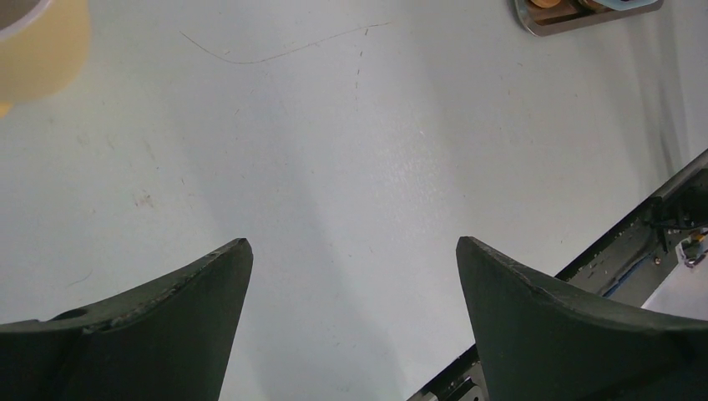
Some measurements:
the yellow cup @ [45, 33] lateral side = left
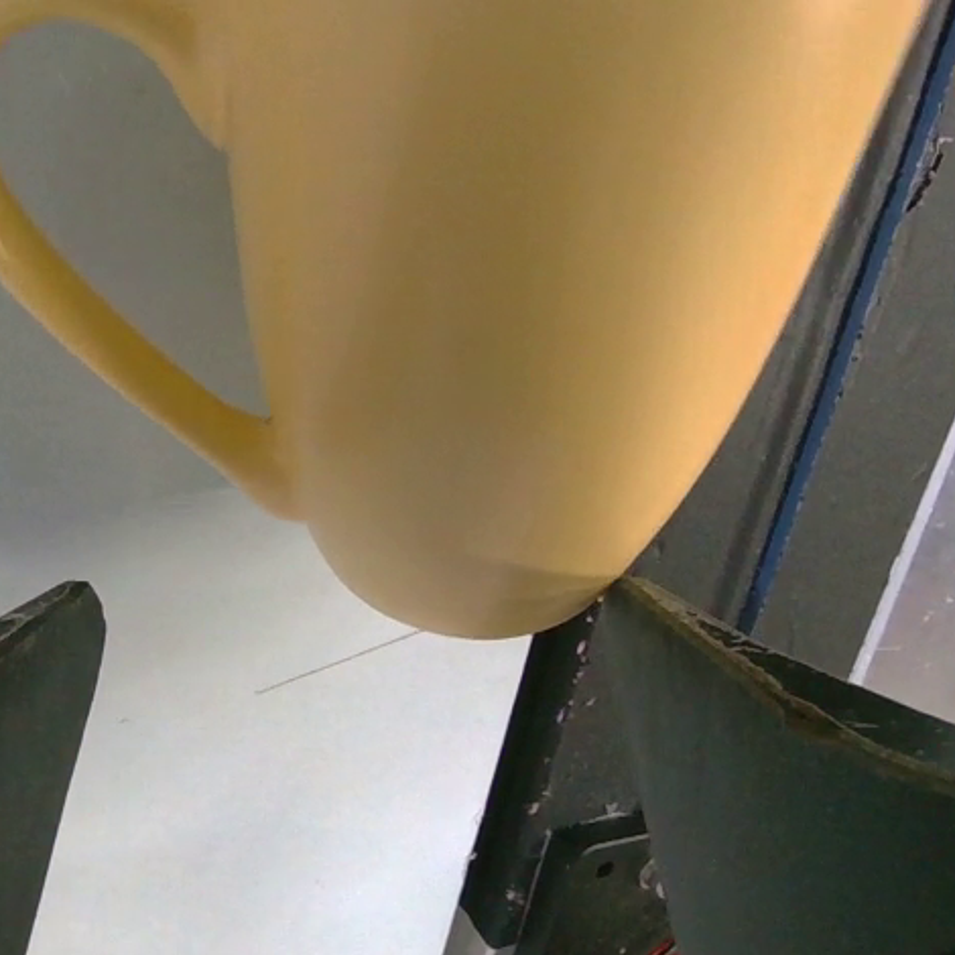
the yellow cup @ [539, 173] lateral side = right
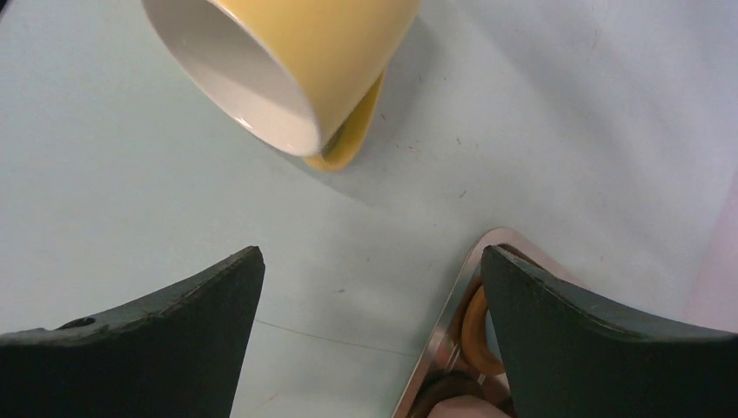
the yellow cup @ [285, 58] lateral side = left
